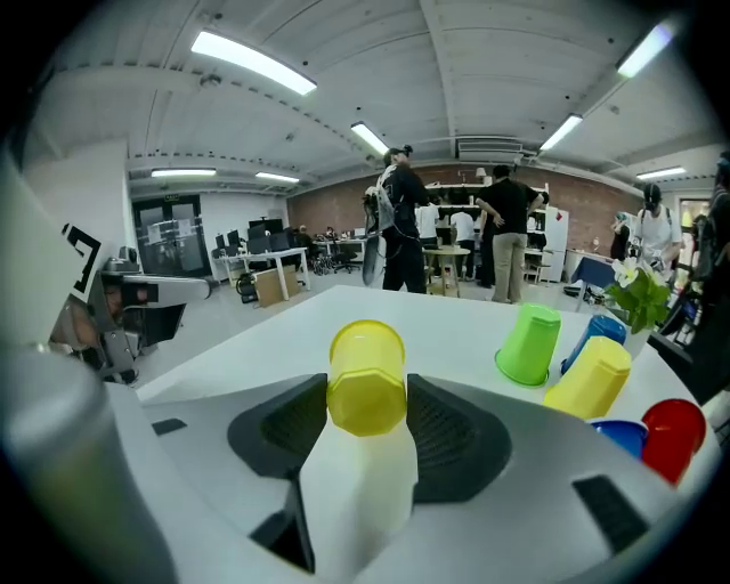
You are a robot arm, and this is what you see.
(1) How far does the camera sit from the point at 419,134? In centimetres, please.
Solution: 254.6
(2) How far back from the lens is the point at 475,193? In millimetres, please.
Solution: 2839
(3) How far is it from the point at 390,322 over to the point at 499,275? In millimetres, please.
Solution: 2051
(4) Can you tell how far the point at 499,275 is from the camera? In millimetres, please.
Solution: 1699
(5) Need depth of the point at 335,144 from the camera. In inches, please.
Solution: 105.7
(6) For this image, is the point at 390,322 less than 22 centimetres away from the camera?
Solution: No.
